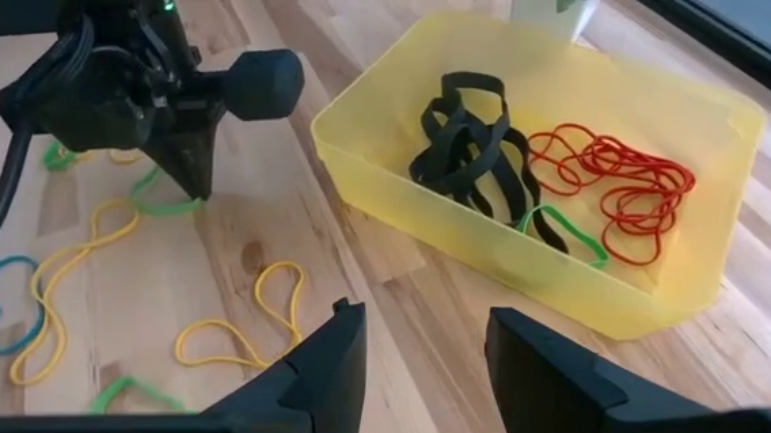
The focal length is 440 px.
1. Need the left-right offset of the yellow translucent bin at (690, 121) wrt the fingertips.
Right: 8.8 inches
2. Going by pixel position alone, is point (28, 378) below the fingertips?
Yes
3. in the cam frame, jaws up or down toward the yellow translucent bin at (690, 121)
Up
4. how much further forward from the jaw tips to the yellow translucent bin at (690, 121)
~10.1 inches
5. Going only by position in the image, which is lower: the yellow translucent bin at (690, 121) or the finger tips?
The finger tips
